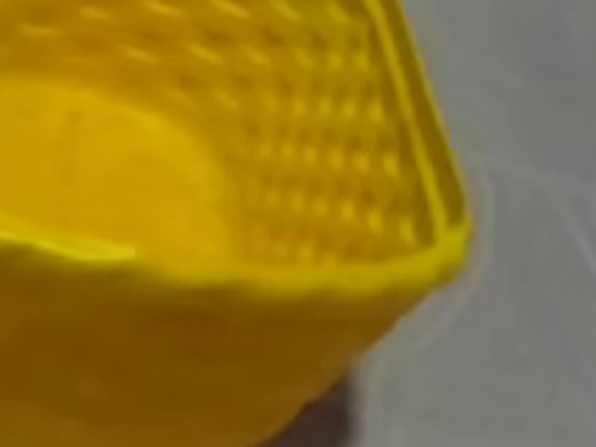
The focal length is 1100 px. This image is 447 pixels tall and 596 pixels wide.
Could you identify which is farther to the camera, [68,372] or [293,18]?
[293,18]

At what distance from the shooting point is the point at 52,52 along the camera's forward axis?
42.4 cm

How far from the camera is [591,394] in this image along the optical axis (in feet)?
1.387

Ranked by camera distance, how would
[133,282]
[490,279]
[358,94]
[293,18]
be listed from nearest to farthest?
[133,282] → [358,94] → [293,18] → [490,279]

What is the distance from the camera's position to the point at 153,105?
43.9 centimetres

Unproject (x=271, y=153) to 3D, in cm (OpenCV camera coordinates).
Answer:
(-1.0, -2.6, 41.1)

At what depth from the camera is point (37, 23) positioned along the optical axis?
1.363 feet

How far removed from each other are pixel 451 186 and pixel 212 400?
9.1 centimetres

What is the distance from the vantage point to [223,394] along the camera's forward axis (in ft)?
0.874

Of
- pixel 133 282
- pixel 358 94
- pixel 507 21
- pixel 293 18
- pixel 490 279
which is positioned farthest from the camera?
pixel 507 21

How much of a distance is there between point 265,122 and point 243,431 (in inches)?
6.27

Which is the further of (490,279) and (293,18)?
(490,279)

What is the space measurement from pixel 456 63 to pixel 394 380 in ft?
0.808

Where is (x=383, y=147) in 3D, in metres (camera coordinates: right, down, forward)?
(0.027, -0.024, 0.348)

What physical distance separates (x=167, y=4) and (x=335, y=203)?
115 mm

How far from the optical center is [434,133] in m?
0.326

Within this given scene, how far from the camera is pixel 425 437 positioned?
373 millimetres

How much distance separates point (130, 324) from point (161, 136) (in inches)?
8.11

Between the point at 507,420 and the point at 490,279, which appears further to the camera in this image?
the point at 490,279

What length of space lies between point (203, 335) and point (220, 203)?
6.90 inches

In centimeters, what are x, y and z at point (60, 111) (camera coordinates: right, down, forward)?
(-9.3, -4.5, 42.2)

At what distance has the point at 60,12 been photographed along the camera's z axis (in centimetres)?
41.6

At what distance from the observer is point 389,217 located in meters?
0.328
